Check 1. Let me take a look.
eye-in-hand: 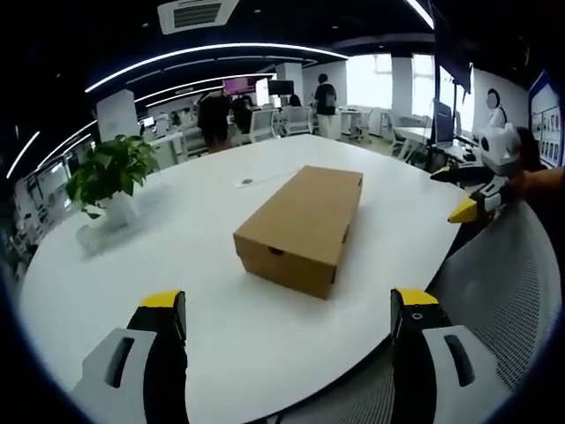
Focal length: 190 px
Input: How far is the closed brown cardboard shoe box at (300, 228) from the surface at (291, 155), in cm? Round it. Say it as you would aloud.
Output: sixty-eight centimetres
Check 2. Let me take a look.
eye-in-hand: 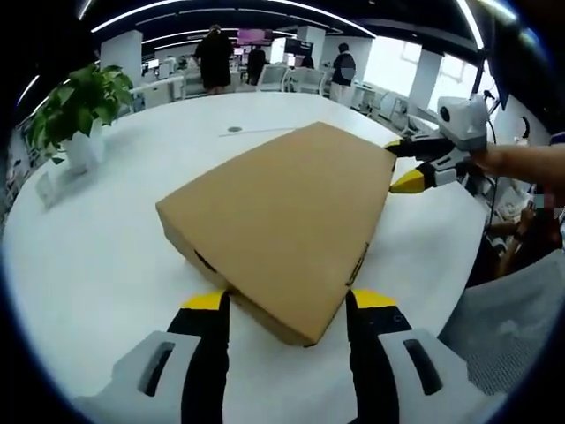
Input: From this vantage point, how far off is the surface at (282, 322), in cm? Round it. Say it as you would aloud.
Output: eight centimetres
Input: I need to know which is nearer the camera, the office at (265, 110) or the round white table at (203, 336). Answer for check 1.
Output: the round white table
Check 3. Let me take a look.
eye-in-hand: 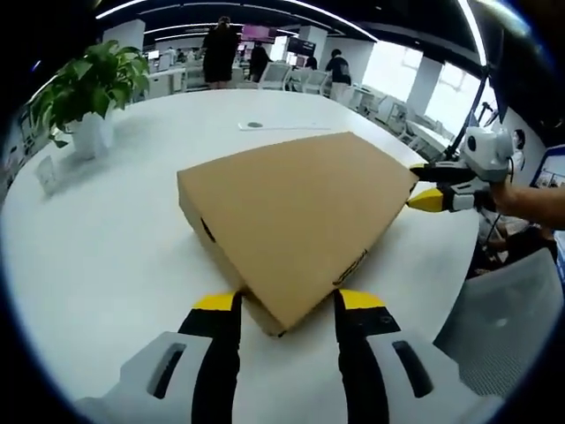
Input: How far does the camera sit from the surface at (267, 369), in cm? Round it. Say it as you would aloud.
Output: twelve centimetres
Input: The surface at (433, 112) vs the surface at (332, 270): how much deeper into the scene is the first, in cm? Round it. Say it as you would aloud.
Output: three hundred ten centimetres
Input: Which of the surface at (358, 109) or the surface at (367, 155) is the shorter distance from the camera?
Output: the surface at (367, 155)
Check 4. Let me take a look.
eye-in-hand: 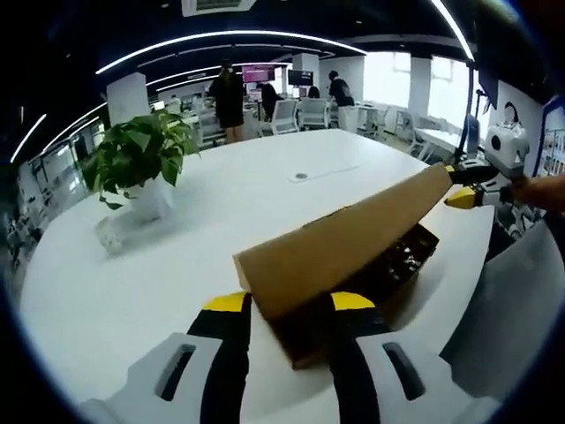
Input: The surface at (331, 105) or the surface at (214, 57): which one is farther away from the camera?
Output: the surface at (214, 57)
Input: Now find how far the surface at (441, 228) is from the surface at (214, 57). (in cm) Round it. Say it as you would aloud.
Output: six hundred seventy-one centimetres
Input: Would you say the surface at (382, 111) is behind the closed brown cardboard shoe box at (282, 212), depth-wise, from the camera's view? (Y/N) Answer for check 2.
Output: Y
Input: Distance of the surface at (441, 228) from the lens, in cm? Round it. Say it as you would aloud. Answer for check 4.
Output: thirty-eight centimetres
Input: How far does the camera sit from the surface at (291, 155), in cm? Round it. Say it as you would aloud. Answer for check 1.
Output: eighty-eight centimetres
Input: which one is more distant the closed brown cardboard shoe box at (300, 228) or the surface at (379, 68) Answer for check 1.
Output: the surface at (379, 68)
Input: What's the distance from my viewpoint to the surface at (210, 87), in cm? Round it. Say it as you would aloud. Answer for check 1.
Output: five hundred twenty-one centimetres
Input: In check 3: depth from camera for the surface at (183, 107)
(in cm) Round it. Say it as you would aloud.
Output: fifty-four centimetres
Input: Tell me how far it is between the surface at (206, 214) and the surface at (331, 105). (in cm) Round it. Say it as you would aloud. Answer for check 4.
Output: three hundred seventy-nine centimetres
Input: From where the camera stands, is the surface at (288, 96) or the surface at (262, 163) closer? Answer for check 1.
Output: the surface at (262, 163)
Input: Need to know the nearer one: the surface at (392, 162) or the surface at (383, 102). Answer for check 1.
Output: the surface at (392, 162)
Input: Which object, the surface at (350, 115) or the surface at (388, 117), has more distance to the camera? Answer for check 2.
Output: the surface at (388, 117)
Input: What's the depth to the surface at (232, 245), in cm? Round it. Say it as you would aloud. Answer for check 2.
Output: eleven centimetres
